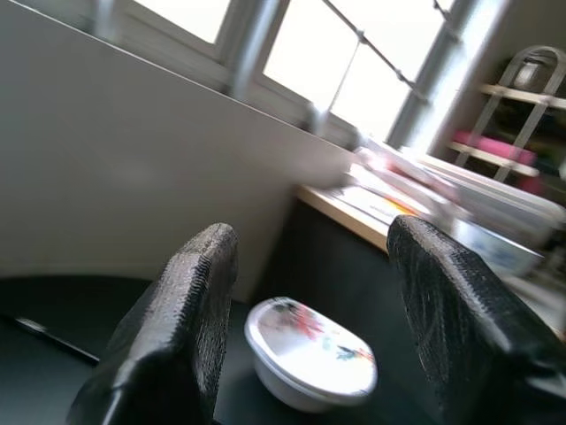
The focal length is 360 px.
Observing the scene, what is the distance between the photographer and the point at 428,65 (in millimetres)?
944

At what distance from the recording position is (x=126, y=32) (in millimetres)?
425

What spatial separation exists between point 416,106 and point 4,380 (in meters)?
0.998

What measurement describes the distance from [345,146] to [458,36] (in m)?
0.444

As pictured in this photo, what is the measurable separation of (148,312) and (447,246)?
0.061 m

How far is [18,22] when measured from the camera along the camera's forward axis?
29.4 cm

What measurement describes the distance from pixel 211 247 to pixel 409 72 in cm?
96.3

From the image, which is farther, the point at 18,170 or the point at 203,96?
the point at 203,96

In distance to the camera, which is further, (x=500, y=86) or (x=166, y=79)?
(x=500, y=86)

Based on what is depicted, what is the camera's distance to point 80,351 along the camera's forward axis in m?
0.314

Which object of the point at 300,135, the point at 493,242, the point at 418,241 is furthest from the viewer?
the point at 300,135

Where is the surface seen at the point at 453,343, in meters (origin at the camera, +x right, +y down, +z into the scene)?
(0.032, 0.025, 0.066)

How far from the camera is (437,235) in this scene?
3.21 inches

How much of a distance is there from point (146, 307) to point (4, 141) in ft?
1.171

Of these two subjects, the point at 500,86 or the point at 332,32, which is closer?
the point at 332,32

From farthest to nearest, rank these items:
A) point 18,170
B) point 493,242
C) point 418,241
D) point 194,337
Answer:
point 493,242
point 18,170
point 418,241
point 194,337

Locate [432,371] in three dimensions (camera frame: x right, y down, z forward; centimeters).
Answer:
(3.2, 3.5, 7.6)

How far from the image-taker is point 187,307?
2.43 inches

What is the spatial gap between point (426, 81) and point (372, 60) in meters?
0.270

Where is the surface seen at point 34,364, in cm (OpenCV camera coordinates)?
(-20.1, 12.5, 28.7)

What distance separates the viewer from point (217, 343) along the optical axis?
0.251 feet

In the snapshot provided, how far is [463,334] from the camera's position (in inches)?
2.46

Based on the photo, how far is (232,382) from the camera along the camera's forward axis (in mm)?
359
